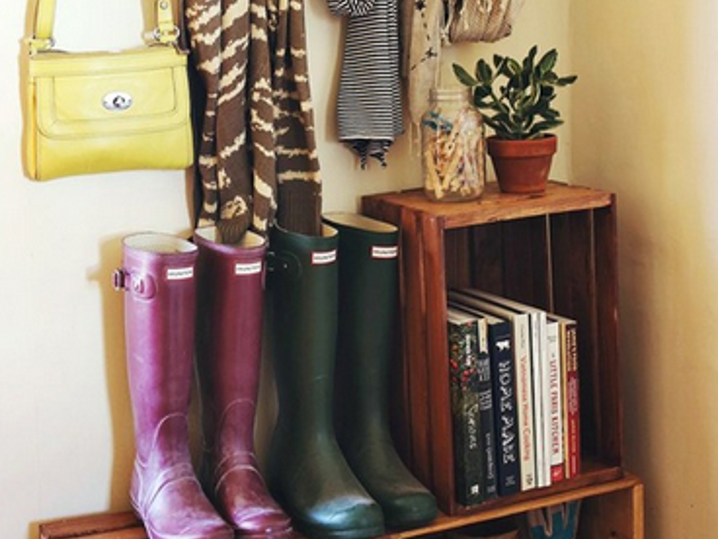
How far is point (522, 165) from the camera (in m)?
2.514
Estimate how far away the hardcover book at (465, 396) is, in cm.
240.0
